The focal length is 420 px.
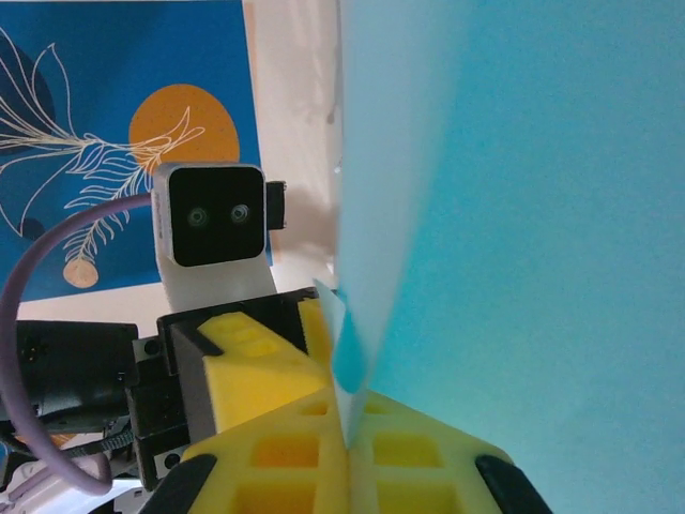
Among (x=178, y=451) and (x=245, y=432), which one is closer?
(x=245, y=432)

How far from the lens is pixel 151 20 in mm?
576

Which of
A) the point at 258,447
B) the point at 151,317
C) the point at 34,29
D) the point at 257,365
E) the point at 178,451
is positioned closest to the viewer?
the point at 258,447

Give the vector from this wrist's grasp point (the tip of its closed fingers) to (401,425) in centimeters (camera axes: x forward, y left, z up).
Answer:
(-2.1, -0.9, 0.4)

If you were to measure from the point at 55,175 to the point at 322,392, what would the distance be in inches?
26.75

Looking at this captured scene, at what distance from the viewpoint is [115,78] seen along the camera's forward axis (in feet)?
1.928

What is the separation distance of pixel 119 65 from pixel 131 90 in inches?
1.33

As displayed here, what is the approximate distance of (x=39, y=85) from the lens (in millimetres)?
565

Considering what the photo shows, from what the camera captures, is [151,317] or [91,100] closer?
[91,100]

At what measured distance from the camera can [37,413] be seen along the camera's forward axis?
0.203 m

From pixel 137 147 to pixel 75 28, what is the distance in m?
0.165

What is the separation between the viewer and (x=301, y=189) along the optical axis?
715 millimetres

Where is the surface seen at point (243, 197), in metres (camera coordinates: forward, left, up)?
(0.183, 0.042, 0.026)

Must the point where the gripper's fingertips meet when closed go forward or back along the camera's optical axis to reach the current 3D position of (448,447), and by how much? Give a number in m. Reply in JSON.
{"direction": "back", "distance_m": 0.027}

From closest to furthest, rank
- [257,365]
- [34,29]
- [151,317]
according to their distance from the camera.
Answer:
[257,365], [34,29], [151,317]

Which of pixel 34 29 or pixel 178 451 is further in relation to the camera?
pixel 34 29

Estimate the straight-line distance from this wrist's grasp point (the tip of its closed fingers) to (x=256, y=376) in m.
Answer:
0.034

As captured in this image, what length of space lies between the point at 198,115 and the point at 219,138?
0.148ft

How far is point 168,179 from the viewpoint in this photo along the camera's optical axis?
0.543ft

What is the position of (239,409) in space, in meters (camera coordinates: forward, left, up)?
(0.118, 0.028, -0.043)

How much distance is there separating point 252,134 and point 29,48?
11.99 inches

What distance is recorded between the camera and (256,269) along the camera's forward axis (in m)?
0.195

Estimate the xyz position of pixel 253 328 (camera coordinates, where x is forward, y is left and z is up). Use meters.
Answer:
(0.147, 0.031, -0.025)

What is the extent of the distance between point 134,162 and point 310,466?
0.663 metres

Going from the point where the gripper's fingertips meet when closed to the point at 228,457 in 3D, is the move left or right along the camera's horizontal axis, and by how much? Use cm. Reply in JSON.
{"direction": "left", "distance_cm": 1.8}

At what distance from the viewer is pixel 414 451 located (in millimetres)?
72

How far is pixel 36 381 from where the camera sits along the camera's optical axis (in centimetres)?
19.8
